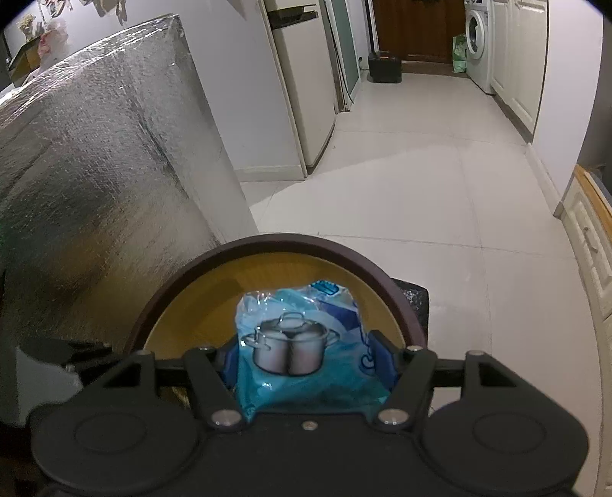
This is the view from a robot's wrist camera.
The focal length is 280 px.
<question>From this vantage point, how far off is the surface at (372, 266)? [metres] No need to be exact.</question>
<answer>~0.22 m</answer>
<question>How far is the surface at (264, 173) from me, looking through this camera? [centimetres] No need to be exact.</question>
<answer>~118 cm</answer>
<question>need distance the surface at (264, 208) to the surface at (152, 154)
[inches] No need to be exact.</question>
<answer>~32 in</answer>
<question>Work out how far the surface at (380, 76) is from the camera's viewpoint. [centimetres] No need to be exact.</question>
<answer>~180 cm</answer>
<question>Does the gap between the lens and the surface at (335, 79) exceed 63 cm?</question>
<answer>yep</answer>
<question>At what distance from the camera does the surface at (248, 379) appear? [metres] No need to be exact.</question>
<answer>~0.11 m</answer>
